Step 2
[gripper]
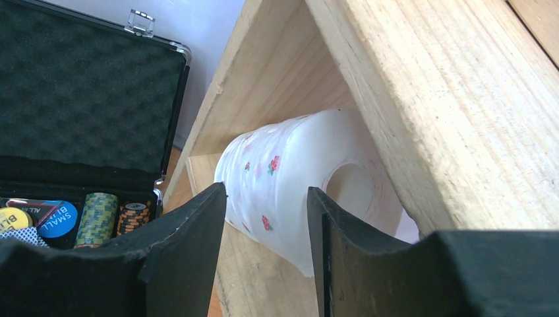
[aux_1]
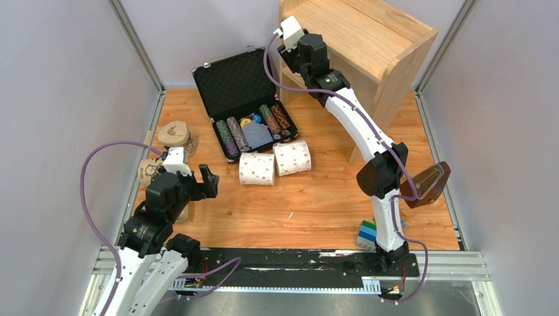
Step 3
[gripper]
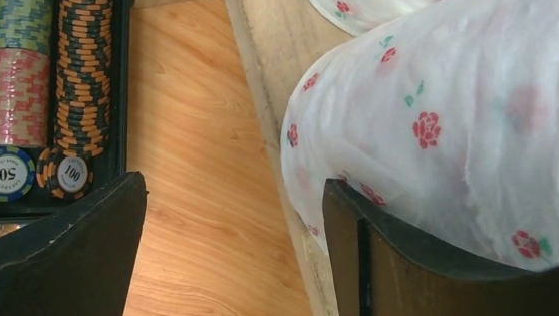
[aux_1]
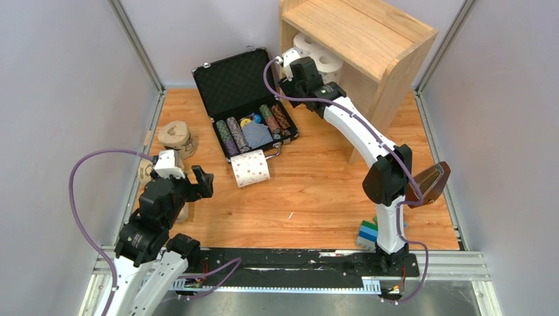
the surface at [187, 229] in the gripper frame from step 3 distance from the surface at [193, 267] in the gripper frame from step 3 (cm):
3.4
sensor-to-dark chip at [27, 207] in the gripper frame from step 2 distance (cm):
35.5
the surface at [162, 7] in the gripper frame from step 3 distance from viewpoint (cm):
37.2
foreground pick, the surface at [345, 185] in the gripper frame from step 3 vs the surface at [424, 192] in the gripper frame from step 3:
surface at [424, 192] in the gripper frame from step 3
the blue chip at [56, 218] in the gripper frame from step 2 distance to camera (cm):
36.6
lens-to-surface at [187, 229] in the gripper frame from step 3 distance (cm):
37.8
